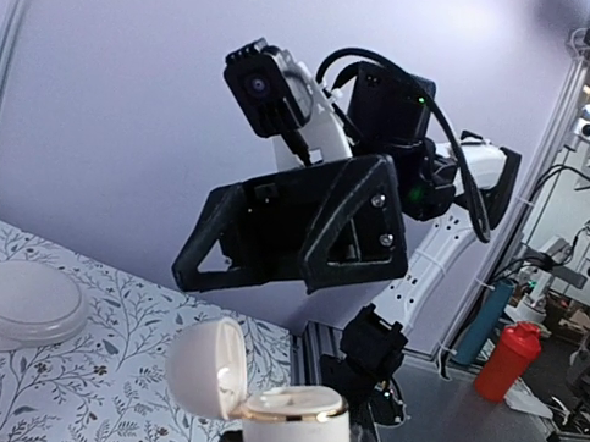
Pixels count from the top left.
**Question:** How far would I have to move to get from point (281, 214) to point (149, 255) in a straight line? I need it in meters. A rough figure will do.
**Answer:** Point (149, 255) lies at a distance from point (281, 214) of about 0.55 metres.

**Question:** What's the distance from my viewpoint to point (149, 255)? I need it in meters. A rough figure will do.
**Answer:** Point (149, 255) has a depth from the camera of 0.74 metres.

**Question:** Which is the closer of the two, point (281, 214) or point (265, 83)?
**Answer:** Depth-wise, of point (281, 214) and point (265, 83), the nearer is point (265, 83).

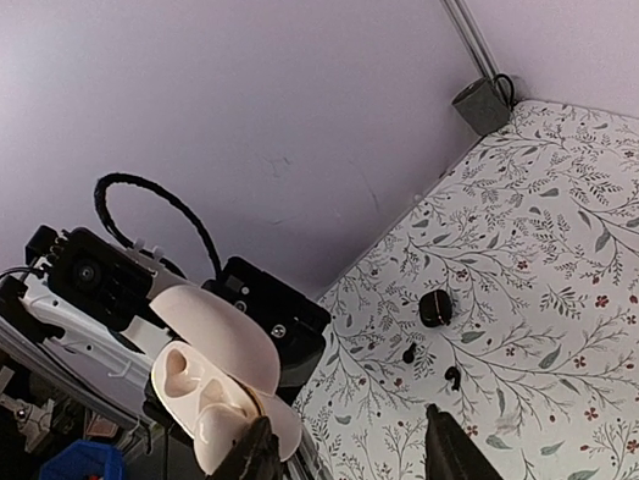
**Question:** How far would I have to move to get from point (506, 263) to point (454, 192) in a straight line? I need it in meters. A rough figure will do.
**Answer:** Point (454, 192) lies at a distance from point (506, 263) of about 0.20 metres.

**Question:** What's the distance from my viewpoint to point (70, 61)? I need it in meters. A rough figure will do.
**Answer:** Point (70, 61) has a depth from the camera of 0.51 metres.

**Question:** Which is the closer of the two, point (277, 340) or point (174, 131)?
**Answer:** Depth-wise, of point (277, 340) and point (174, 131), the nearer is point (277, 340).

